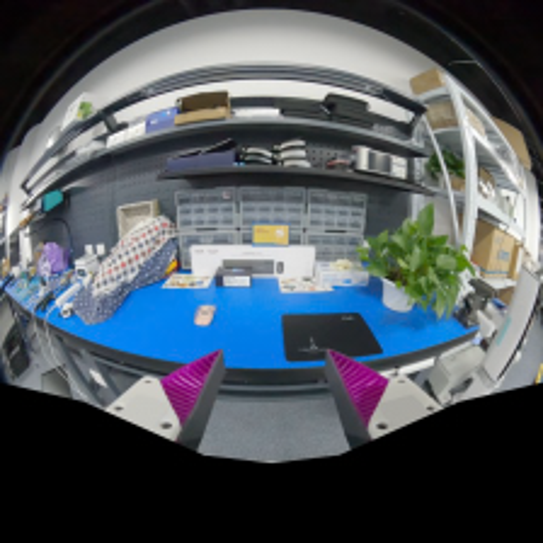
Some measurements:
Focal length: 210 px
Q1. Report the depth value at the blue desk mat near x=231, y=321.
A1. The depth is 61.9 cm.

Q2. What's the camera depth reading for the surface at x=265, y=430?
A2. 96.2 cm.

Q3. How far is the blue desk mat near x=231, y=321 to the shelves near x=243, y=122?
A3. Around 75.4 cm.

